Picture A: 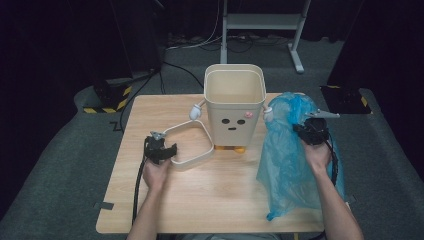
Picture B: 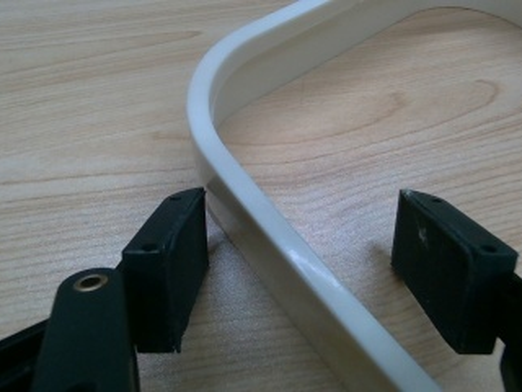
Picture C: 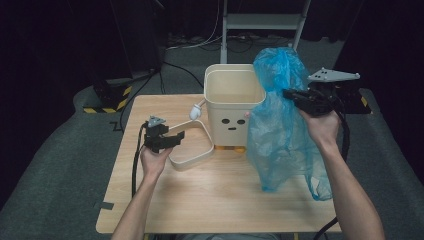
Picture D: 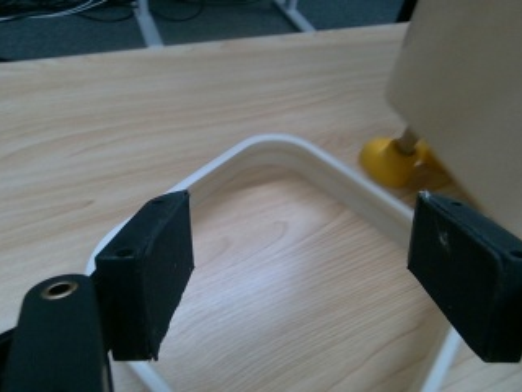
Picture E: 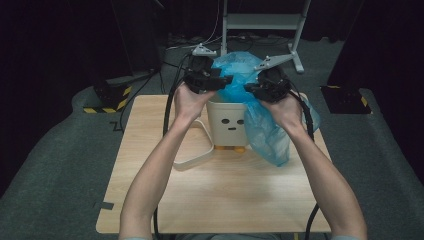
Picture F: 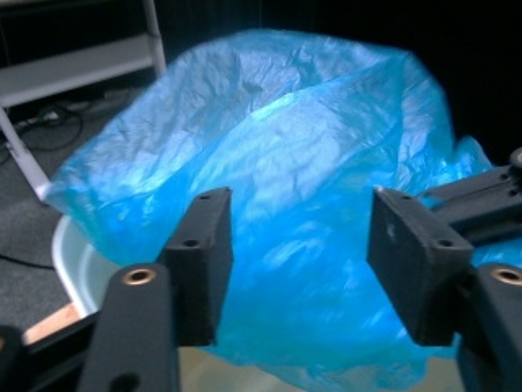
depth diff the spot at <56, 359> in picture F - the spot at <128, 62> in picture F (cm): -167.9
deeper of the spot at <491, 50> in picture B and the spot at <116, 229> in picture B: spot at <491, 50> in picture B
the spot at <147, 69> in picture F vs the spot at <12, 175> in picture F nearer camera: spot at <12, 175> in picture F
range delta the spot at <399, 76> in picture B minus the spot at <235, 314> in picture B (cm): 4.9
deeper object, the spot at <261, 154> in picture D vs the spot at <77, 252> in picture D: spot at <261, 154> in picture D
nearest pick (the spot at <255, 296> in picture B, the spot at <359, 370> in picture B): spot at <359, 370> in picture B
